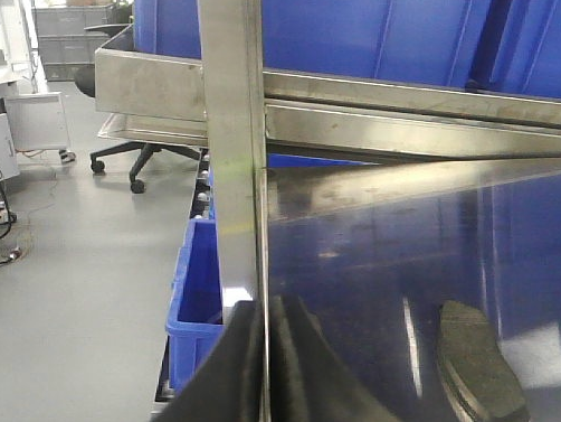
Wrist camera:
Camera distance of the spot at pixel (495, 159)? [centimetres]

65.0 cm from the camera.

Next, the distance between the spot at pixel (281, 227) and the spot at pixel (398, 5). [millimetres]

It's about 361 mm.

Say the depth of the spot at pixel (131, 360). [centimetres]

I'd say 149.7 cm.

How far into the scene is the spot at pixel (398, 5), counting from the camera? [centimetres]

Roughly 68.8 cm.

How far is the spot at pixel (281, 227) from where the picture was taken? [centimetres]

It's 50.1 cm away.

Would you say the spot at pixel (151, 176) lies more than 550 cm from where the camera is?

No.

